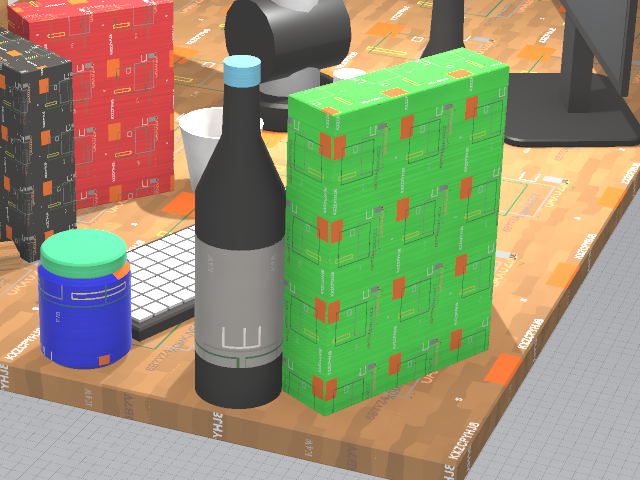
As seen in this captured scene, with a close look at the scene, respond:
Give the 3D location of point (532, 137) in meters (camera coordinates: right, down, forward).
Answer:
(0.243, -0.117, 2.182)

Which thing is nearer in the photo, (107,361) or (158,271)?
(107,361)

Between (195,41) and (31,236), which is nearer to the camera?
(31,236)

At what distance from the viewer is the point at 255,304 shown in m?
1.590

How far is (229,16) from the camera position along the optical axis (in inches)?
86.77

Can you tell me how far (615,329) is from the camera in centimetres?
356.0

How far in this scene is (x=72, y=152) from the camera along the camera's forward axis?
1862 millimetres

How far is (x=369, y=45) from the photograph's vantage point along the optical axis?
248.1 cm

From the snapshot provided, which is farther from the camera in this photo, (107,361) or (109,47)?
(109,47)

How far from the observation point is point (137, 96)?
77.70 inches

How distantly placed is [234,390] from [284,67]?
0.636 metres

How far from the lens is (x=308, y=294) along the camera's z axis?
62.72 inches

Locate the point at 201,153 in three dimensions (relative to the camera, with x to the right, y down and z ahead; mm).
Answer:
(-124, -91, 1997)

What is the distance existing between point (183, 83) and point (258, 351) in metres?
0.788

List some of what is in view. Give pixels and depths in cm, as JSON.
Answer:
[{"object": "jar", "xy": [84, 299], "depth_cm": 164.8}, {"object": "bottle", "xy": [239, 254], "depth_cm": 156.7}]

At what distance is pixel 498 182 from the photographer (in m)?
1.665

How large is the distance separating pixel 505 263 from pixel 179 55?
68.7 cm

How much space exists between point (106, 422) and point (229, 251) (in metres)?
1.688
